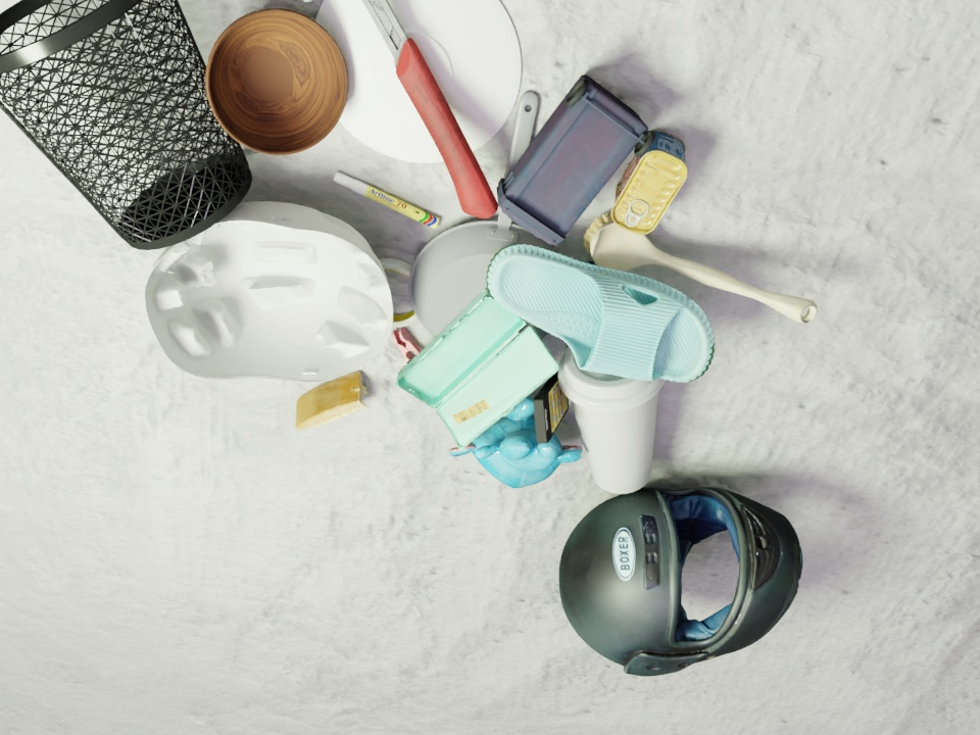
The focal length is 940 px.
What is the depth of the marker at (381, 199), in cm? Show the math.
Edge pixels: (334, 175), (440, 224)
Real size across the line of sight ≈ 13.9 cm
Size in pixels = √((440 - 334)² + (224 - 175)²) = 117 px
Distance = focal length × real size / size in pixels = 940 × 13.9 / 117 = 111.7 cm
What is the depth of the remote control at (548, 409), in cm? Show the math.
Edge pixels: (547, 380), (551, 438)
Real size across the line of sight ≈ 7.2 cm
Size in pixels = √((551 - 547)² + (438 - 380)²) = 58 px
Distance = focal length × real size / size in pixels = 940 × 7.2 / 58 = 116.7 cm
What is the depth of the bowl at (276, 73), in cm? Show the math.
Edge pixels: (276, 9), (276, 155)
Real size across the line of sight ≈ 15.6 cm
Size in pixels = 155 - 9 = 146 px
Distance = focal length × real size / size in pixels = 940 × 15.6 / 146 = 100.4 cm
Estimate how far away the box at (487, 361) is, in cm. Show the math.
Edge pixels: (437, 412), (532, 326)
Real size across the line of sight ≈ 16.0 cm
Size in pixels = √((532 - 437)² + (412 - 326)²) = 128 px
Distance = focal length × real size / size in pixels = 940 × 16.0 / 128 = 117.5 cm
